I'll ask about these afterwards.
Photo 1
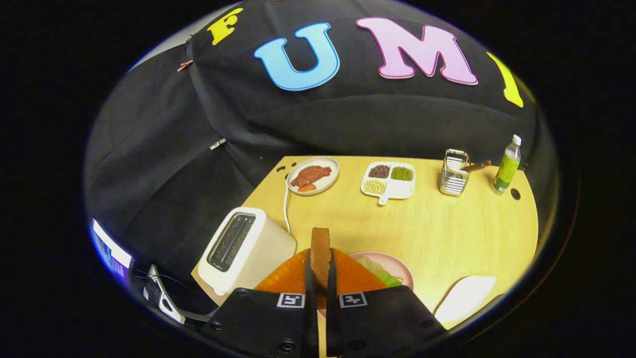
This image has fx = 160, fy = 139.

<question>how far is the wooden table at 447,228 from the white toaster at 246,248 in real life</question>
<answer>Around 45.0 cm</answer>
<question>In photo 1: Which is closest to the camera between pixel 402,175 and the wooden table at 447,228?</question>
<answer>The wooden table at 447,228</answer>
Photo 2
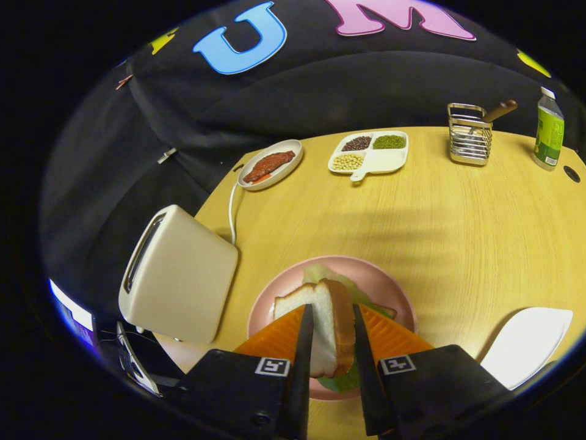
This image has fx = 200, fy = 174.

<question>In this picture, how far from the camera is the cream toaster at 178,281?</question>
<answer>Around 24.1 cm</answer>
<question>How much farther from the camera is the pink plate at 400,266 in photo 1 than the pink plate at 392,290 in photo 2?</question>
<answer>9.2 cm</answer>
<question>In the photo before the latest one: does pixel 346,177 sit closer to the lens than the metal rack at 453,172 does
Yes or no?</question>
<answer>No</answer>
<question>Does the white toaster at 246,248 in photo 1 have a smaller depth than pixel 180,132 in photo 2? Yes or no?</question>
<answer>Yes</answer>
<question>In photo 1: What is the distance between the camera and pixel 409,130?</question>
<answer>Around 50.6 cm</answer>
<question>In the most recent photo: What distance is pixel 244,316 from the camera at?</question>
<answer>Around 28.6 cm</answer>
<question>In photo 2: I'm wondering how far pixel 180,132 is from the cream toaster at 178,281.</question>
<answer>Around 92.9 cm</answer>
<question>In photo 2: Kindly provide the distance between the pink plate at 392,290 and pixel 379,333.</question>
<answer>Around 11.2 cm</answer>
